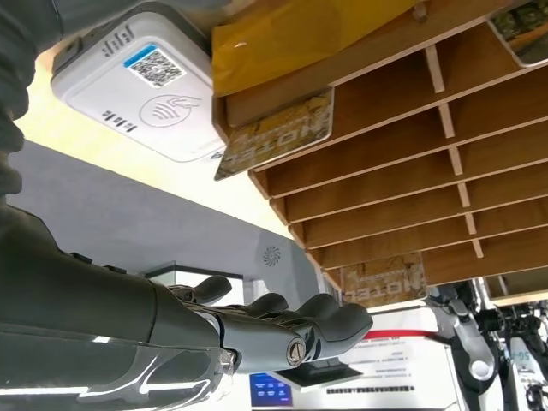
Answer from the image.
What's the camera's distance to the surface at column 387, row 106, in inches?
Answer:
about 6.6 inches
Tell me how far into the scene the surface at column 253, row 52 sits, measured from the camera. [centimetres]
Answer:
about 18.2 centimetres
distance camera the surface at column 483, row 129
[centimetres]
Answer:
about 16.7 centimetres
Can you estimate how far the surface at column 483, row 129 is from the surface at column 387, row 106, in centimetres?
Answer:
about 4.4 centimetres
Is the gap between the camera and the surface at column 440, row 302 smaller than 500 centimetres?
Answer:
yes
